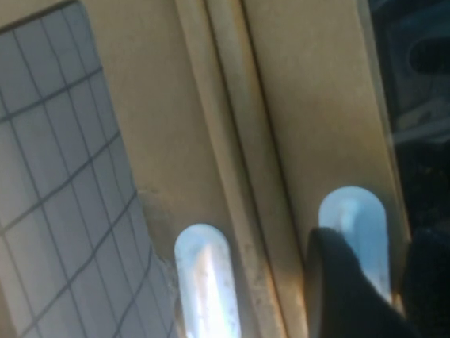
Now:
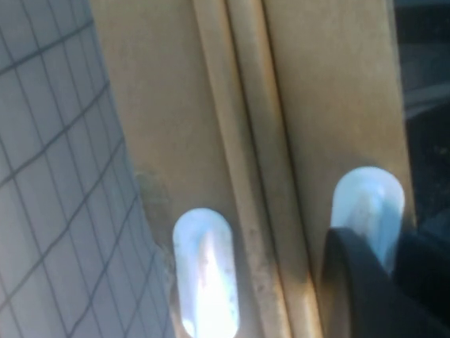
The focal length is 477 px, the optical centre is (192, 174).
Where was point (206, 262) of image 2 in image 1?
[205, 274]
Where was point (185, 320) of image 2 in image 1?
[189, 333]
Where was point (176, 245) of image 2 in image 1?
[178, 260]
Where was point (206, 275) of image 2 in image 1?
[204, 285]
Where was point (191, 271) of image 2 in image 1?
[190, 281]
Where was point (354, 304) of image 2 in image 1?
on the gripper
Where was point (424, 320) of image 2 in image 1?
on the gripper
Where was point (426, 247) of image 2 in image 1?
on the gripper
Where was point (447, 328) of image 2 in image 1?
on the gripper
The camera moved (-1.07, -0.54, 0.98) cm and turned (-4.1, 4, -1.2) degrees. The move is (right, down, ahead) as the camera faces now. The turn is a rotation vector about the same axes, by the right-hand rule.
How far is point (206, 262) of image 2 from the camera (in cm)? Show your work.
Same point in image 1: (205, 274)
Lens distortion: small
Without the rotation = (205, 274) rotated by (4.1, -4, 1.2) degrees = (170, 239)
Shift in x = 170 - 206 = -36 px
Pixels from centre = 170 - 192 = -22 px
Depth = (focal length × move right - pixels from centre × move ahead) / shift = (477 × (-1.07) - (-22) × 0.98) / (-36) = (-510.39 - (-21.56)) / (-36) = -488.83 / (-36) = 13.6 cm
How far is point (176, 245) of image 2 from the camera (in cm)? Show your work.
Same point in image 1: (178, 260)
Lens distortion: small
Without the rotation = (178, 260) rotated by (4.1, -4, 1.2) degrees = (143, 225)
Shift in x = 143 - 176 = -33 px
Pixels from centre = 143 - 192 = -49 px
Depth = (focal length × move right - pixels from centre × move ahead) / shift = (477 × (-1.07) - (-49) × 0.98) / (-33) = (-510.39 - (-48.02)) / (-33) = -462.37 / (-33) = 14.0 cm
